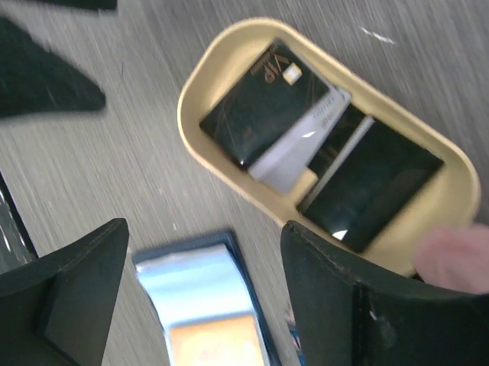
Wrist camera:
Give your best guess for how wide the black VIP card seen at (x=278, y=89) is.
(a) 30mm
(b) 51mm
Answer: (b) 51mm
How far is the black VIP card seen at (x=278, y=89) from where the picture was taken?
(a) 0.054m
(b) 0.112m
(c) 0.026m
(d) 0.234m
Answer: (d) 0.234m
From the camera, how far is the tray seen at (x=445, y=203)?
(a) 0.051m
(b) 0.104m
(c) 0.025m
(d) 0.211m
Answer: (d) 0.211m
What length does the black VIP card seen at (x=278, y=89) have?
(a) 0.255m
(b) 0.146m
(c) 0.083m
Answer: (c) 0.083m
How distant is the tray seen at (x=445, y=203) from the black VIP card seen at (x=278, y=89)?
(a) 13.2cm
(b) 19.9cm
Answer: (a) 13.2cm
